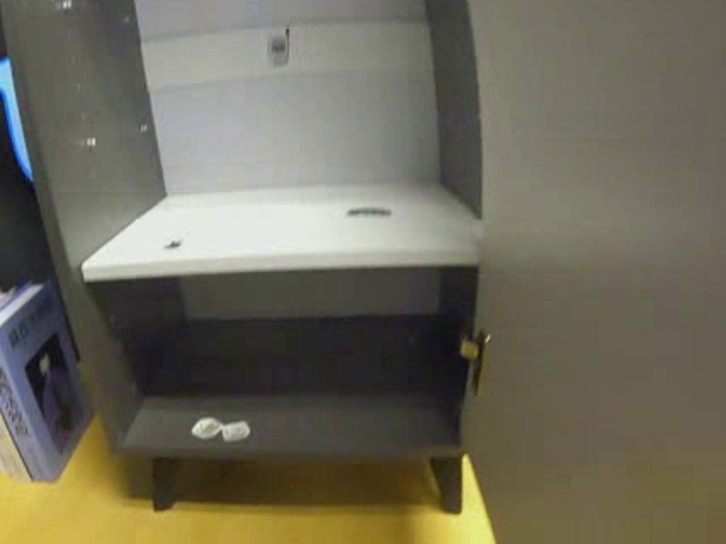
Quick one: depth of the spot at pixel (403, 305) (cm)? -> ~75.9 cm
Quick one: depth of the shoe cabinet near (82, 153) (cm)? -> ~42.9 cm
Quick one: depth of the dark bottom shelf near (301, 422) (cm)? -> ~51.9 cm
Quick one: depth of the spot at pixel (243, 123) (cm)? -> ~63.4 cm
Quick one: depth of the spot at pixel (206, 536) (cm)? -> ~51.2 cm
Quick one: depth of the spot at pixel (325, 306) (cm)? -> ~75.3 cm
